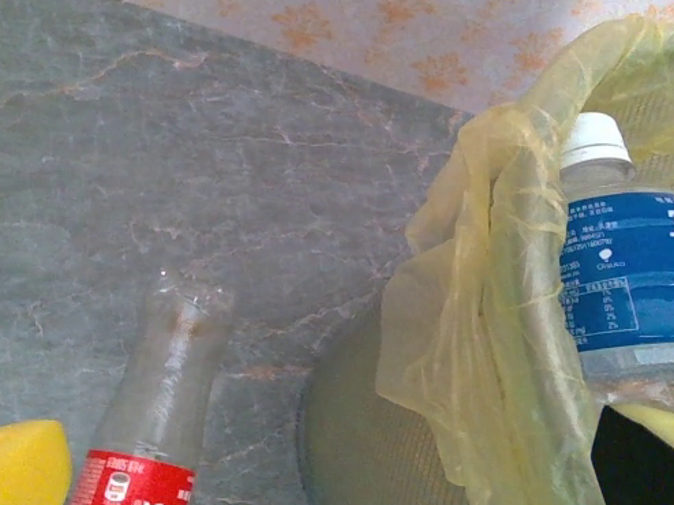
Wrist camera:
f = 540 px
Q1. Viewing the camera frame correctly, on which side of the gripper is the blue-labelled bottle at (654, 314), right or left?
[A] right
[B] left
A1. A

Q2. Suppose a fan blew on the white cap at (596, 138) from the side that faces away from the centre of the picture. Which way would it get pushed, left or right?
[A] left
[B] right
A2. A

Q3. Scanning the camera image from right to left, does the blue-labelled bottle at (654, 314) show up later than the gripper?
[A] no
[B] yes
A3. A

